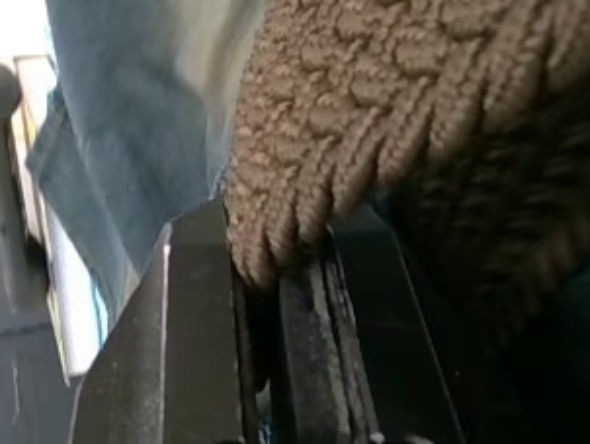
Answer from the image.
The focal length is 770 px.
Tell me the distance from the viewpoint to the surface at <120, 44>. Report lengths in mm. 236 mm.
Which lies at the greater depth: the surface at <110, 32> or the surface at <360, 310>? The surface at <110, 32>.
What's nearer the camera in this picture, the surface at <411, 341> or the surface at <559, 337>? The surface at <411, 341>.
which one is more distant the surface at <284, 49> or the surface at <69, 337> The surface at <69, 337>.
How far is the surface at <284, 49> located from the surface at <69, 337>, in mm? 603 mm.
